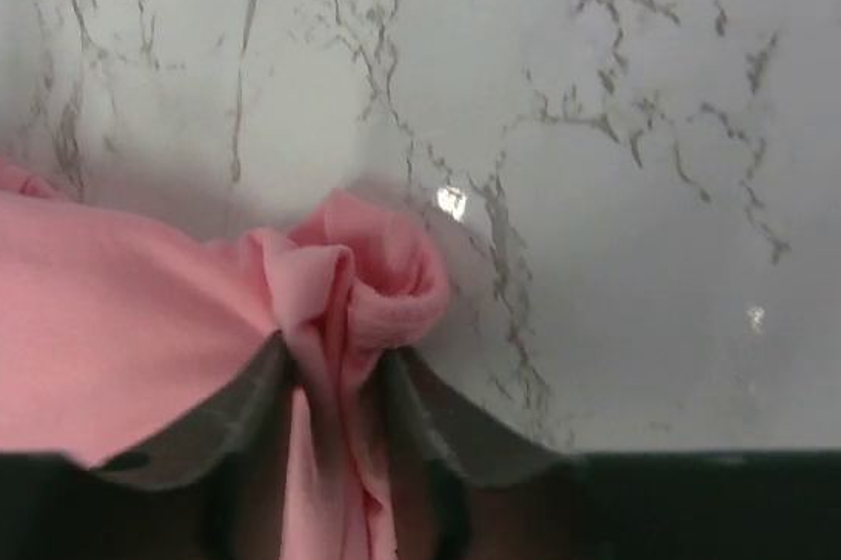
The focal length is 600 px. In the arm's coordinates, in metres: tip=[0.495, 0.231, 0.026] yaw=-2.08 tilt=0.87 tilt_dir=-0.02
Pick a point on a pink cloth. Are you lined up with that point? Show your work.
Pink cloth: pixel (31, 322)
Spot straight below the gripper: (337, 347)
Offset right in the picture ≈ -0.099 m
Offset up in the picture ≈ -0.001 m
Picture right, in the arm's axes = (cos(yaw), sin(yaw)) = (cos(-2.08), sin(-2.08)) = (-0.487, -0.873)
Picture up, in the arm's axes = (-sin(yaw), cos(yaw)) = (0.873, -0.487)
Move = offset right × picture right + offset up × picture up = -0.099 × (-0.487, -0.873) + (-0.001) × (0.873, -0.487) = (0.047, 0.087) m
Goal = tip + move = (0.495, 0.231) + (0.047, 0.087) = (0.542, 0.318) m
Distance to move = √(0.047² + 0.087²) = 0.099 m
Lined up (within 0.02 m)? 0.099 ≥ 0.02, so no
